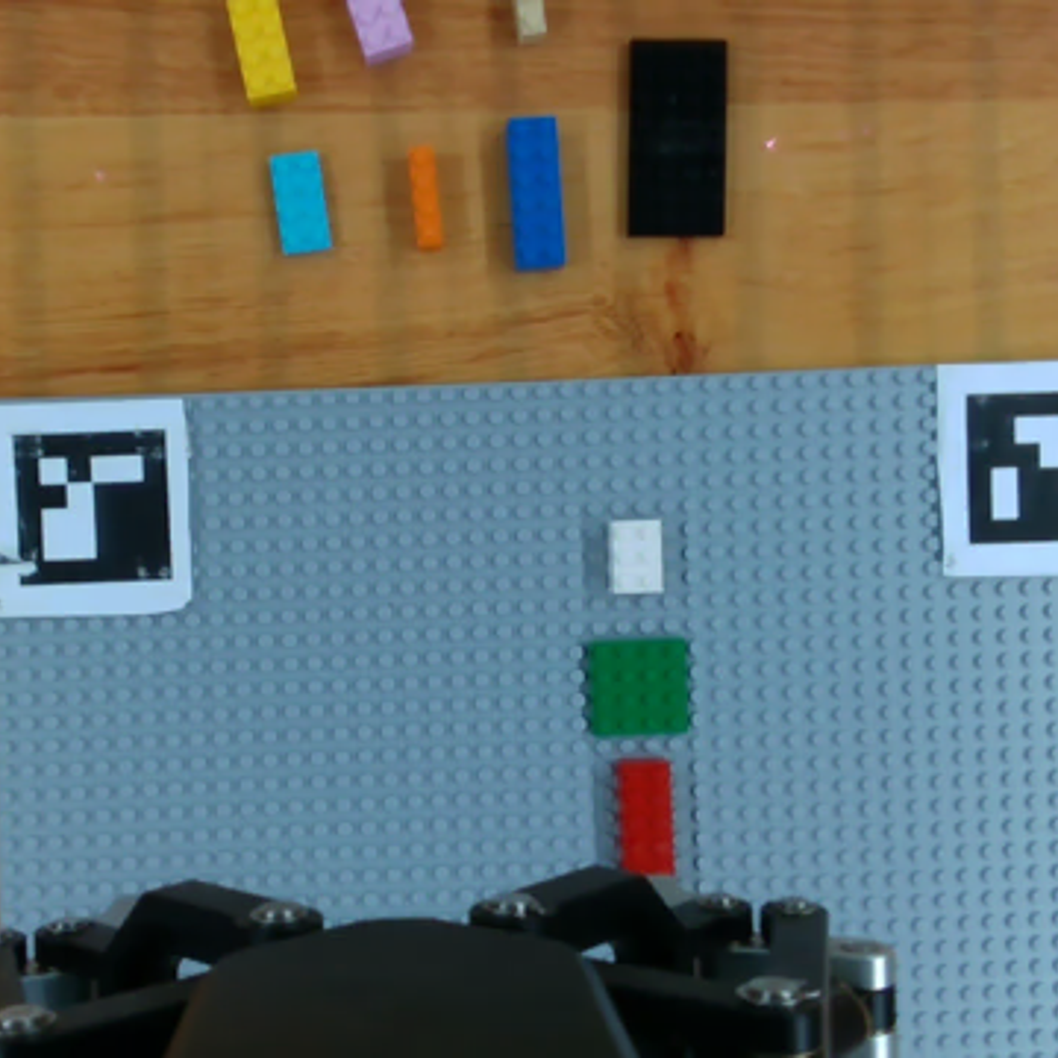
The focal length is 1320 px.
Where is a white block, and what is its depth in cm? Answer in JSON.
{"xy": [633, 533], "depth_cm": 43.5}
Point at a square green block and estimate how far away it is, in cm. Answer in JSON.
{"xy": [639, 665], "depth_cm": 44.2}
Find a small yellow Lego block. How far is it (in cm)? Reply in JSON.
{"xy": [280, 77], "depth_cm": 43.2}
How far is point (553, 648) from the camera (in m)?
0.443
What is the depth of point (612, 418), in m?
0.443
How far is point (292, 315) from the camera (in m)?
0.444
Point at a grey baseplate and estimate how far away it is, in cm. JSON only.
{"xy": [307, 739], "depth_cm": 44.3}
